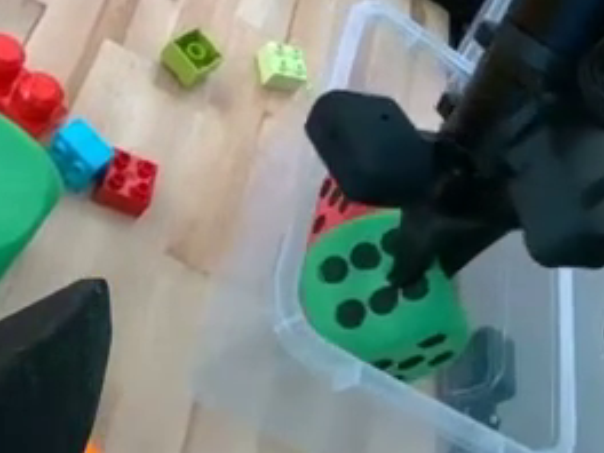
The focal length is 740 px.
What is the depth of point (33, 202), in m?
0.353
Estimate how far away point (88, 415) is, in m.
0.099
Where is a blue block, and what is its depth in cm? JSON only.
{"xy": [83, 154], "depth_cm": 43.6}
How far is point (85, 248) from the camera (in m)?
0.444
